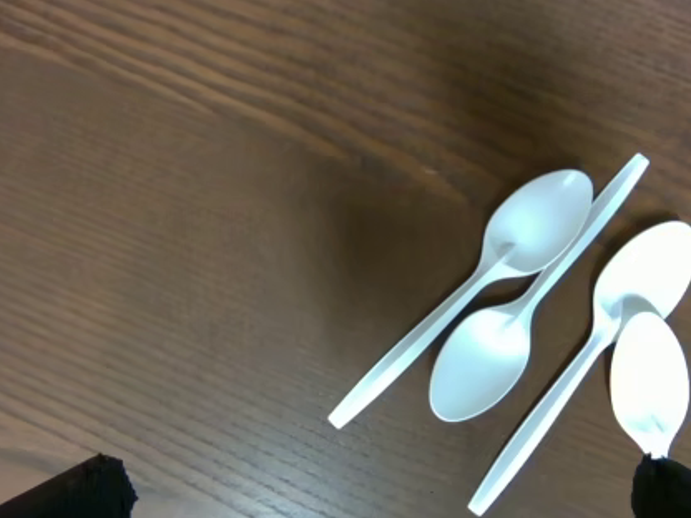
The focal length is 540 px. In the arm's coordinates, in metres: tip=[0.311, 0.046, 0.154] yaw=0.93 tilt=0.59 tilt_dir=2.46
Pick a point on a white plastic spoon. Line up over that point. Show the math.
White plastic spoon: pixel (650, 376)
Where the gripper would land: (363, 413)
Gap right in the picture ≈ 0.134 m
Gap up in the picture ≈ 0.019 m
Picture right, in the arm's axes = (cos(yaw), sin(yaw)) = (cos(0.93), sin(0.93)) = (0.598, 0.802)
Picture up, in the arm's axes = (-sin(yaw), cos(yaw)) = (-0.802, 0.598)
Move = gap right × picture right + gap up × picture up = 0.134 × (0.598, 0.802) + 0.019 × (-0.802, 0.598) = (0.065, 0.119) m
Goal = tip + move = (0.311, 0.046) + (0.065, 0.119) = (0.376, 0.165) m
Length of the move = √(0.065² + 0.119²) = 0.136 m
Lined up already (within 0.02 m)? 0.136 ≥ 0.02, so no
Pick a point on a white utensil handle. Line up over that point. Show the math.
White utensil handle: pixel (532, 430)
Where the gripper would land: (363, 413)
Gap right in the picture ≈ 0.080 m
Gap up in the picture ≈ -0.007 m
Picture right, in the arm's axes = (cos(yaw), sin(yaw)) = (cos(0.93), sin(0.93)) = (0.598, 0.802)
Picture up, in the arm's axes = (-sin(yaw), cos(yaw)) = (-0.802, 0.598)
Move = gap right × picture right + gap up × picture up = 0.080 × (0.598, 0.802) + (-0.007) × (-0.802, 0.598) = (0.053, 0.060) m
Goal = tip + move = (0.311, 0.046) + (0.053, 0.060) = (0.364, 0.106) m
Length of the move = √(0.053² + 0.060²) = 0.080 m
Lined up already (within 0.02 m)? 0.080 ≥ 0.02, so no
